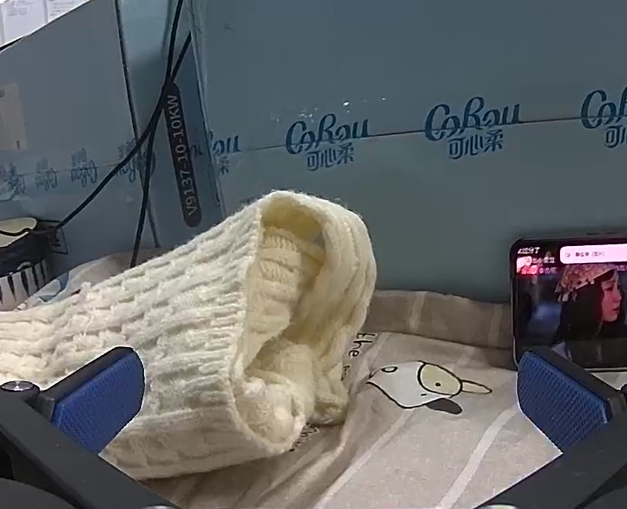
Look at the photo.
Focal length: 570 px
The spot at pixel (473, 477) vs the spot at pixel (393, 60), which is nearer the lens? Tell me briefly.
Pretty sure it's the spot at pixel (473, 477).

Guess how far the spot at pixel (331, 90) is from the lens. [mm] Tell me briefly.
That's 326 mm.

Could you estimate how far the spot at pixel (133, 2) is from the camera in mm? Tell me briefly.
Approximately 396 mm.

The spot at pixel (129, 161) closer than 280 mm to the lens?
No

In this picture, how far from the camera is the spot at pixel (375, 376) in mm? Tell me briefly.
I'd say 296 mm.

